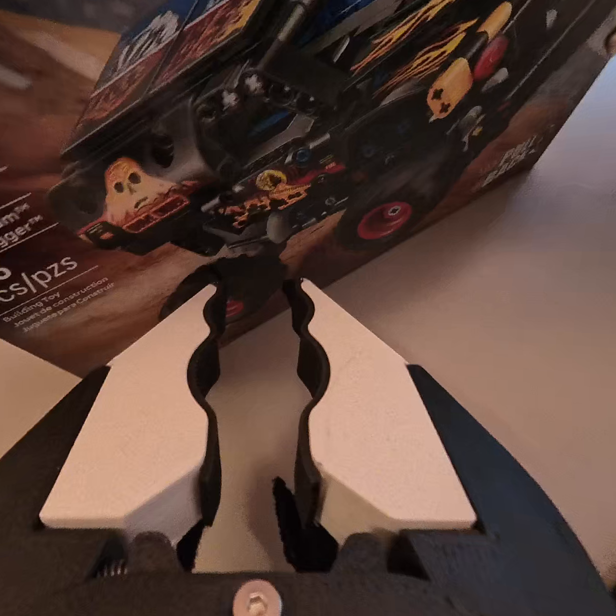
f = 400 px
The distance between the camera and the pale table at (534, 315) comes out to 21.4 centimeters.
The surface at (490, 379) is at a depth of 19.9 centimeters.
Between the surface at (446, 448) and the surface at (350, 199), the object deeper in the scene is the surface at (350, 199).
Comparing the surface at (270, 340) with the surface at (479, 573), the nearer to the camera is the surface at (479, 573).
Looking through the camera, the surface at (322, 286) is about 21.5 centimeters away.
